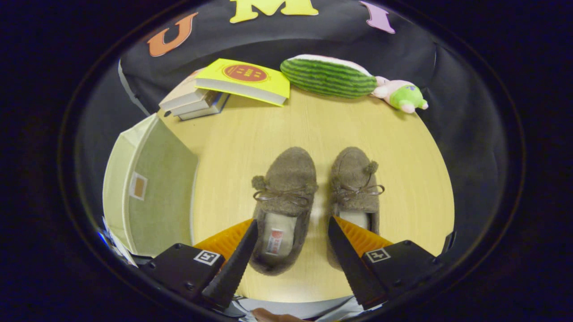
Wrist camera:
The yellow book @ (244, 80) — depth, in centimetres? Digits only. Answer: 30.0
Farther one, pixel (321, 215) or the round wooden table @ (313, 129)? Answer: round wooden table @ (313, 129)
If I'm looking through this camera, how far away is the watermelon plush @ (329, 76), in centimetres? Digits only. Answer: 30.2
checking depth order, the small pink-and-green plush toy @ (400, 96) or pixel (227, 240) nearer the camera? Answer: pixel (227, 240)
Which of pixel (243, 166) and pixel (350, 211) is at the front, depth-wise? Answer: pixel (350, 211)
